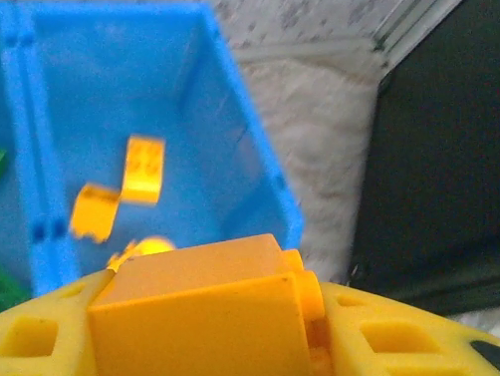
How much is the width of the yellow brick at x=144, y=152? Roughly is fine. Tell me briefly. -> Close to 33 mm.
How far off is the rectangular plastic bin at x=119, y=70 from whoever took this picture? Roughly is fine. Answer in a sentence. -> It's roughly 346 mm from the lens.
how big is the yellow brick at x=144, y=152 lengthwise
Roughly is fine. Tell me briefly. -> About 59 mm.
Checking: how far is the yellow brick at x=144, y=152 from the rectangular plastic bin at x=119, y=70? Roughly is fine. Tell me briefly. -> About 76 mm apart.
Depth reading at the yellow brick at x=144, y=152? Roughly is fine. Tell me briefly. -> Roughly 349 mm from the viewpoint.
